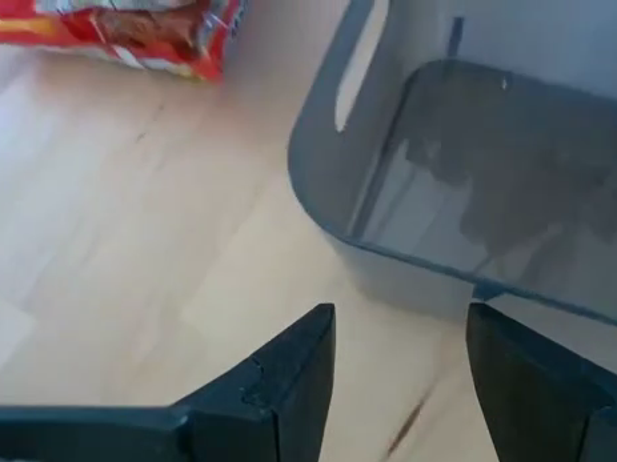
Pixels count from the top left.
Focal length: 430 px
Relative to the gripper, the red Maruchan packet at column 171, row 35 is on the left.
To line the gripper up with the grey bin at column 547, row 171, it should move three inches right and one inch up.
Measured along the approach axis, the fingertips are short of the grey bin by four inches.
